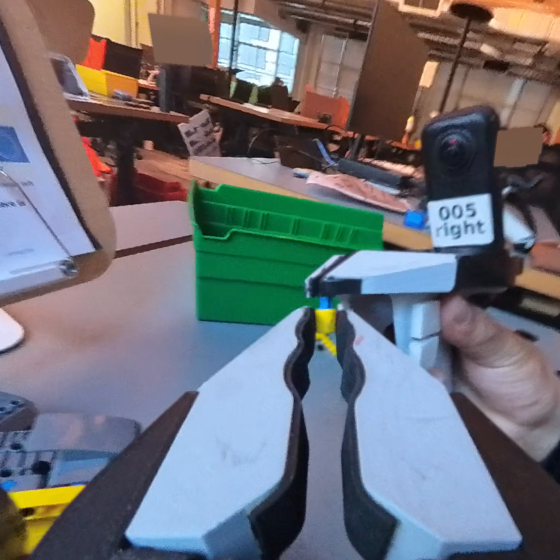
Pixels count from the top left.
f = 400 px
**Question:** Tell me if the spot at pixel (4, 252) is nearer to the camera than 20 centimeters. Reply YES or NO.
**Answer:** NO

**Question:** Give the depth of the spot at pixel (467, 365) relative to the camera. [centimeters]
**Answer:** 21.6 centimeters, roughly.

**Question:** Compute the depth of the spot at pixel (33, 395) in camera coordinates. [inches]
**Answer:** It's about 11.4 inches away.

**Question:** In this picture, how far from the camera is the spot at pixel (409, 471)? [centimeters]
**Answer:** I'd say 6.8 centimeters.

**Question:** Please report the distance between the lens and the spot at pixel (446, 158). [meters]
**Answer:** Roughly 0.248 meters from the viewpoint.

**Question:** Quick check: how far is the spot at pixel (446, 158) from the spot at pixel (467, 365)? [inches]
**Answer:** That's roughly 5.0 inches.

